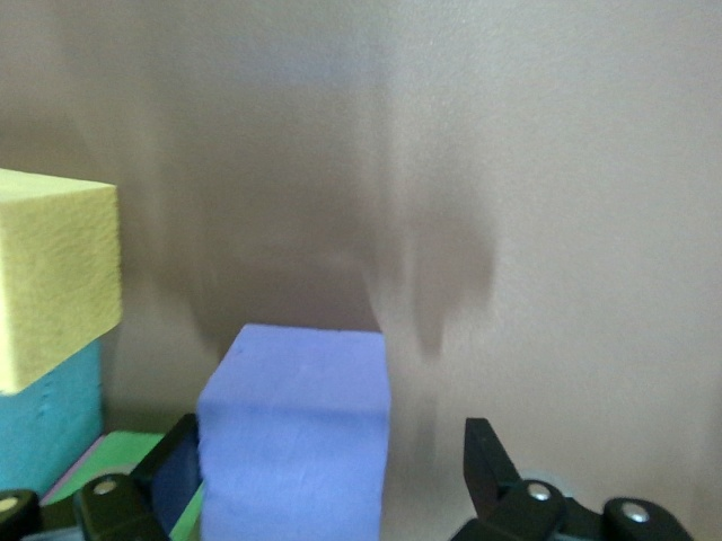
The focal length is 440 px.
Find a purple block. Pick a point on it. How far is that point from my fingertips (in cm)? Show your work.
Where the fingertips would meet: at (337, 440), depth ≈ 16.4 cm
Purple block: at (296, 433), depth ≈ 12.8 cm
Ahead = object depth - fingertip depth = 12.8 - 16.4 = -3.6 cm
Right of the fingertips ≈ -1.0 cm
Down from the fingertips ≈ -1.6 cm
Total distance = sqrt(ahead^2 + right^2 + down^2) = sqrt((-3.6)^2 + (-1.0)^2 + (-1.6)^2) = 4.1 cm
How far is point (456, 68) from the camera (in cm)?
15.5
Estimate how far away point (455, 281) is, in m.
0.177
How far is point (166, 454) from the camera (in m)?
0.122
